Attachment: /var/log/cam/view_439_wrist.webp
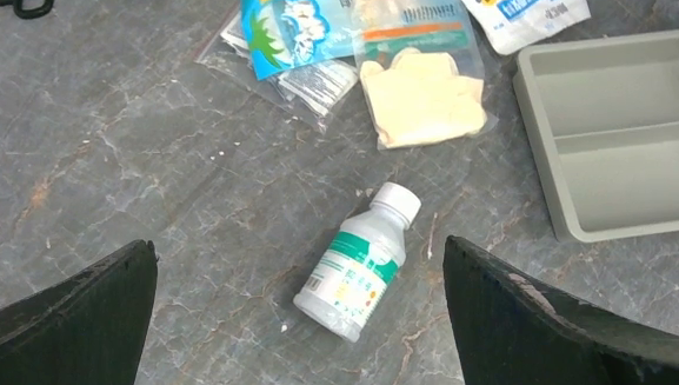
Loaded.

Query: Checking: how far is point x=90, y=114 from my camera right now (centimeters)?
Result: approximately 37.2 centimetres
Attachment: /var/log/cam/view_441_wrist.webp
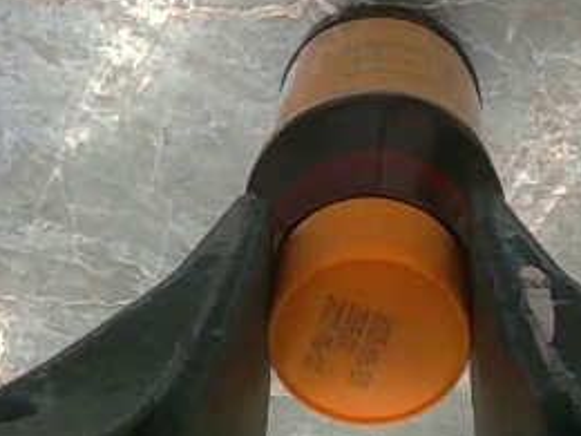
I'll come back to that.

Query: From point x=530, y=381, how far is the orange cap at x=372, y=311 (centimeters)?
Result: approximately 4.8 centimetres
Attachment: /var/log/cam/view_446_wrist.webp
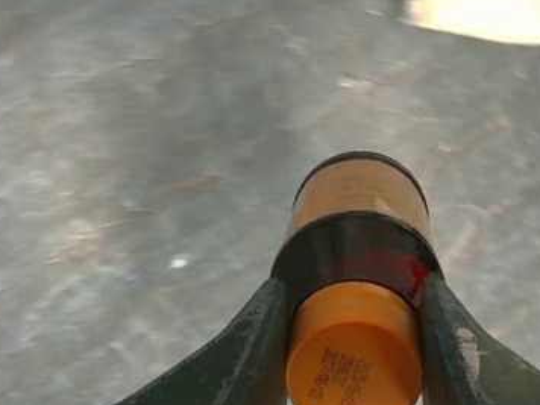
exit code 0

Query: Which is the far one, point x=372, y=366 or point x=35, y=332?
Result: point x=35, y=332
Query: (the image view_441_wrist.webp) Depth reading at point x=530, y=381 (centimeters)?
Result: approximately 8.0 centimetres
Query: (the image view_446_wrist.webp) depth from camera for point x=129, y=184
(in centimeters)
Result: approximately 28.0 centimetres
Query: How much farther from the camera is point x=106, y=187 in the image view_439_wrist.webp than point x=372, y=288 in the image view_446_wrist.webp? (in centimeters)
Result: 22.8 centimetres
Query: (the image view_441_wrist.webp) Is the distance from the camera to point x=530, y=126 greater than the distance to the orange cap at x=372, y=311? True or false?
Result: true
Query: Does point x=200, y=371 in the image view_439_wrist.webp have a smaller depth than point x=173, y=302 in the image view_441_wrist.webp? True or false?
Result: false
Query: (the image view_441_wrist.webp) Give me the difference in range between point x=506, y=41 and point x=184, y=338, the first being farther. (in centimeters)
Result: approximately 11.6 centimetres
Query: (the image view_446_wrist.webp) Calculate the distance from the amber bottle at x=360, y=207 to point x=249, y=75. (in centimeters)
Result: approximately 12.4 centimetres
